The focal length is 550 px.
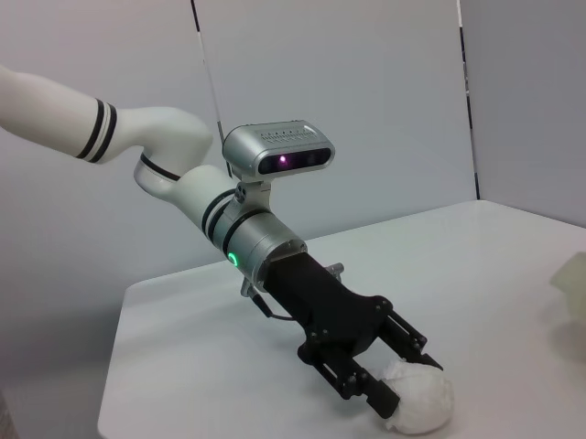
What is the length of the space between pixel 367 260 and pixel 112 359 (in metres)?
0.35

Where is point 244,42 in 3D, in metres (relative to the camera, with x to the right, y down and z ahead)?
(-0.084, -0.272, 0.848)

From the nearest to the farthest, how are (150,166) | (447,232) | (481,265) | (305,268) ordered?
(305,268), (150,166), (481,265), (447,232)

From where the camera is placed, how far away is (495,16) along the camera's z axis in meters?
0.81

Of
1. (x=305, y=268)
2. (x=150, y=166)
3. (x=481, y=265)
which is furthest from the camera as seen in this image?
(x=481, y=265)

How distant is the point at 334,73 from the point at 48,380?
2.192ft

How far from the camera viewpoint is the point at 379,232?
88.4cm

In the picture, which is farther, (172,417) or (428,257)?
(428,257)

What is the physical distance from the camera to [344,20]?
86.7 centimetres

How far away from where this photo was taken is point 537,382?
1.371ft

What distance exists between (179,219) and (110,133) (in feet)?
1.28

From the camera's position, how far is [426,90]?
91.6 cm

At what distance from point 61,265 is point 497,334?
2.125ft

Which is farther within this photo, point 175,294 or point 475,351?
point 175,294

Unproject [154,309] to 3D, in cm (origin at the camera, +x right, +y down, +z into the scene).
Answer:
(-19.1, 11.7, 73.2)

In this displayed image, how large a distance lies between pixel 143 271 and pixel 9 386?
0.898ft

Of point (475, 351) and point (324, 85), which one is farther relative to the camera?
point (324, 85)

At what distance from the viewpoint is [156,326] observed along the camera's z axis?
67.2 centimetres

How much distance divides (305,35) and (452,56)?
24.7cm

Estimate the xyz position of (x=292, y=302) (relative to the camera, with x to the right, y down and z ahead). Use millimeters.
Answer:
(-5, 63, 430)

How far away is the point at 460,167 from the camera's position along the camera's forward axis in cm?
95.8

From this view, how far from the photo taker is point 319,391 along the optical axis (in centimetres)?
46.2

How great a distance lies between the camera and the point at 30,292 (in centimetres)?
85.5
